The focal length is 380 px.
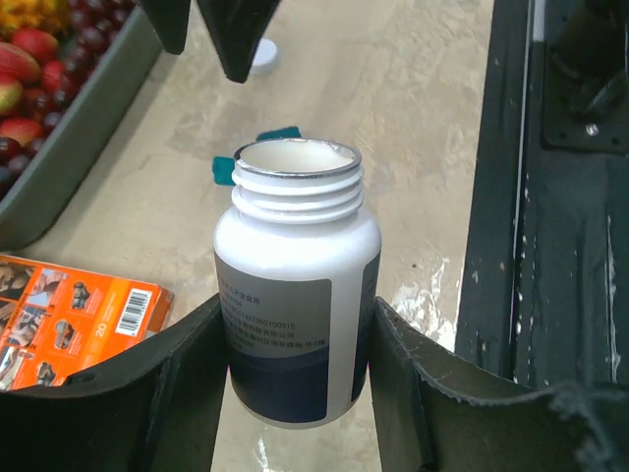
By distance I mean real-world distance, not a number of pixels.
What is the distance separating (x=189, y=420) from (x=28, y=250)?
35.4cm

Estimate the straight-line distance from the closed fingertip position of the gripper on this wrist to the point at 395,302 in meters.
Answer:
0.166

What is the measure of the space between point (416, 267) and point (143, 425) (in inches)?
10.27

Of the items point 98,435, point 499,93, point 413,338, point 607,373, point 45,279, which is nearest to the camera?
point 98,435

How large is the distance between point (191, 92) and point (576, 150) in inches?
14.78

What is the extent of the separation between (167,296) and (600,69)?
1.355 ft

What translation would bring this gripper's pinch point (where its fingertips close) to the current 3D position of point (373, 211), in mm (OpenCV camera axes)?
(54, -48, 182)

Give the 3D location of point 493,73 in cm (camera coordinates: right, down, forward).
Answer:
(17.1, -16.4, 37.5)

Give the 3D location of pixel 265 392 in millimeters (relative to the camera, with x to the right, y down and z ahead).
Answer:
(-17, 47, 116)

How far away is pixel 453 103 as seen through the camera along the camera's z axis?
36.5cm

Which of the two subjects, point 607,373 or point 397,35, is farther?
point 397,35

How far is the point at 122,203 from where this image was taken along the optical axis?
14.29 inches

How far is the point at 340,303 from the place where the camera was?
10.4 centimetres

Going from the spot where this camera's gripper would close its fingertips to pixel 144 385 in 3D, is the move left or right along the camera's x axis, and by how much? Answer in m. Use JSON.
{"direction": "left", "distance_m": 0.025}

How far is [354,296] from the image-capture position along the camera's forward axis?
0.106 m

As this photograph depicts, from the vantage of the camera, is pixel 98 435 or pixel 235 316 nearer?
pixel 98 435

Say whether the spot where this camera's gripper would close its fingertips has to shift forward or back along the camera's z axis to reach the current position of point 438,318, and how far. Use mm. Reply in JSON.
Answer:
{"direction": "forward", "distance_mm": 142}

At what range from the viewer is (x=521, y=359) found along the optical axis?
26.9 cm

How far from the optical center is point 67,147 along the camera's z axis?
335 mm

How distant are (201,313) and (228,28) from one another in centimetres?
17.2

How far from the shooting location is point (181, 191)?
0.360 m

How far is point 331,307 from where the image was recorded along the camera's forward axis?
103 mm

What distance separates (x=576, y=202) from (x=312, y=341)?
0.969 feet

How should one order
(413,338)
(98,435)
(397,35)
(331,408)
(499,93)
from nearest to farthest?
(98,435)
(413,338)
(331,408)
(499,93)
(397,35)

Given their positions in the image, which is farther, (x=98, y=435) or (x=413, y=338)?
(x=413, y=338)

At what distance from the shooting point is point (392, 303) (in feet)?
0.979

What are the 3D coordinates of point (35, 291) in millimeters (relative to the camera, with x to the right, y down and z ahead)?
(-233, 43, 309)
